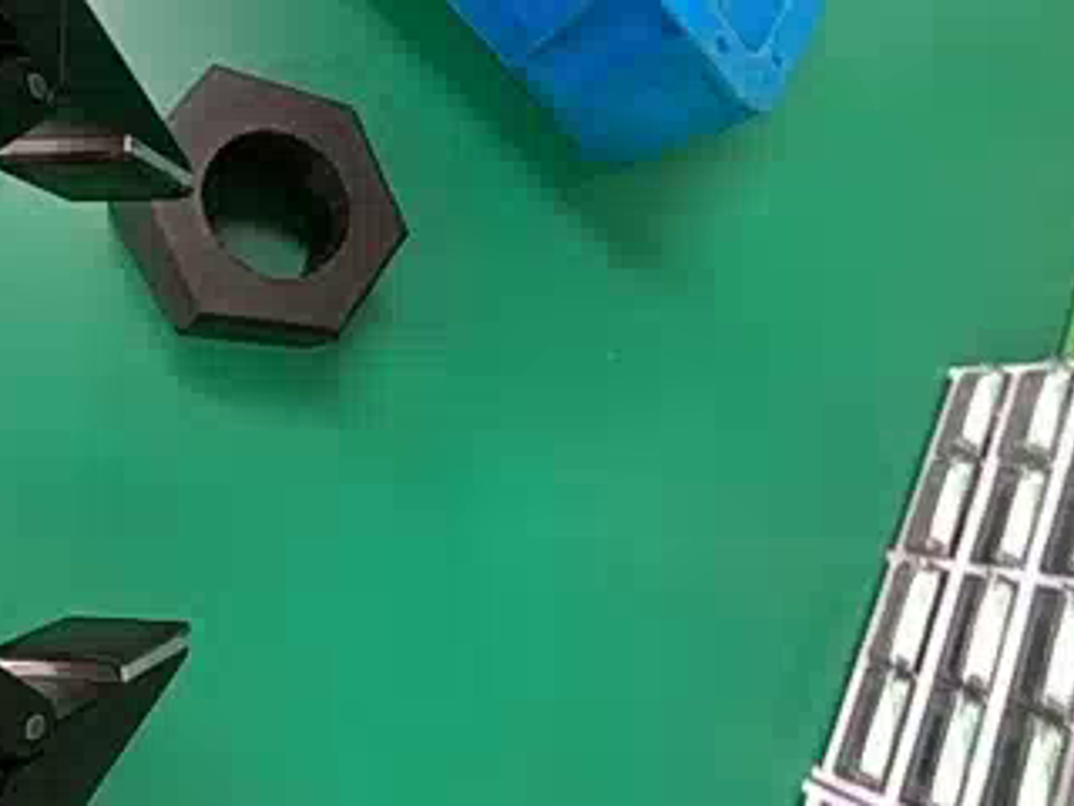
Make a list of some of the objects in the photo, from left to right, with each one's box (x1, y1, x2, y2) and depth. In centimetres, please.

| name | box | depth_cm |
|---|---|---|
| black hexagonal nut | [111, 67, 406, 346] | 23.7 |
| blue plastic object | [450, 0, 822, 161] | 31.9 |

